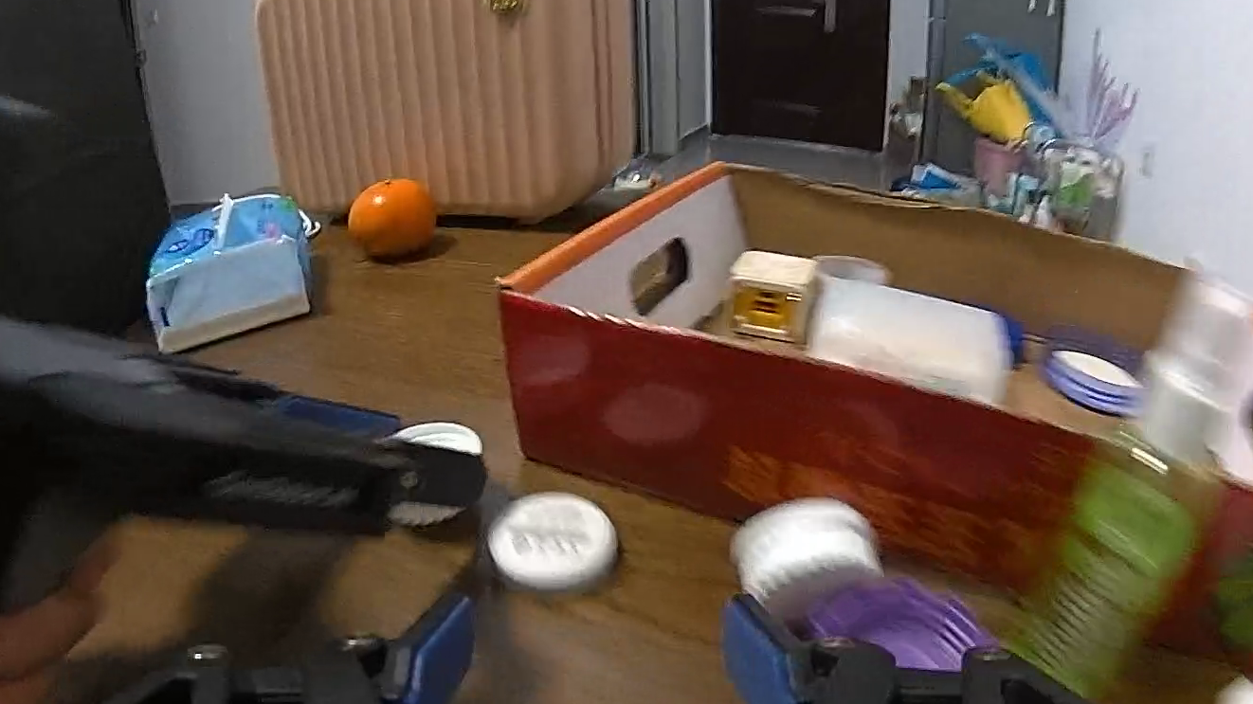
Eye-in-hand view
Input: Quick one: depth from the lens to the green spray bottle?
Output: It's 0.126 meters away.
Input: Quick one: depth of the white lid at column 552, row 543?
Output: It's 0.226 meters away.
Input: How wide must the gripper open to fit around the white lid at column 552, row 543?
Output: Just about 0.042 meters.
